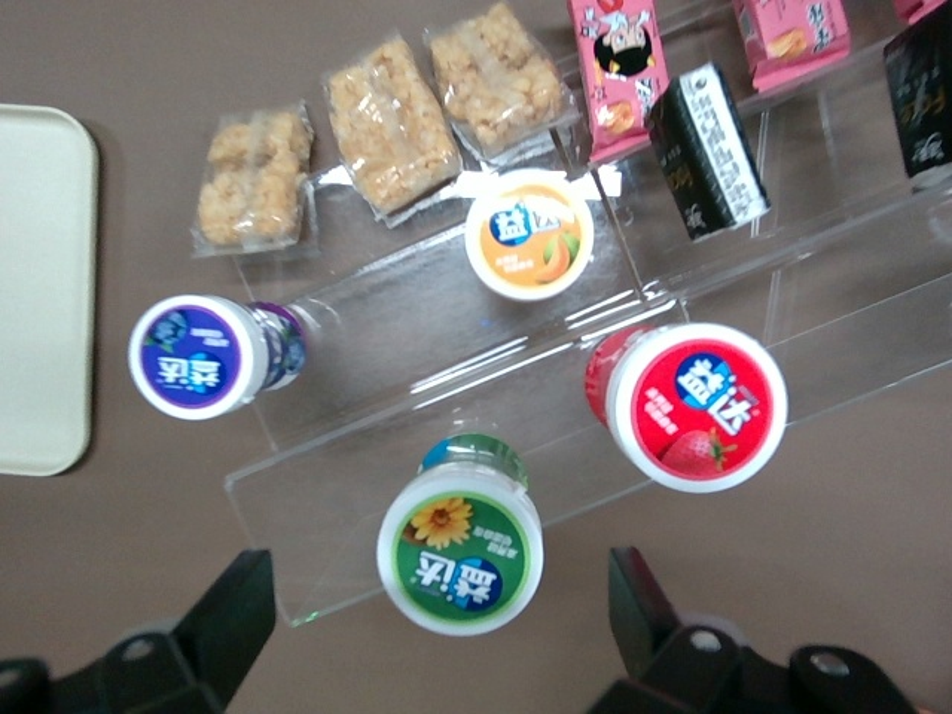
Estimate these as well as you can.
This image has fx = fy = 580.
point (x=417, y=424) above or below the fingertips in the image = above
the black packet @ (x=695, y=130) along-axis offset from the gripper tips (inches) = 5.0
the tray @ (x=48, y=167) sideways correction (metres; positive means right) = -0.307
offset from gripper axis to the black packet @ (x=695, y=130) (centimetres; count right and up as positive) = 10.7, 14.3
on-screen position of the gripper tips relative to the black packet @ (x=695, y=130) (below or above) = below
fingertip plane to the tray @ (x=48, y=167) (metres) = 0.278
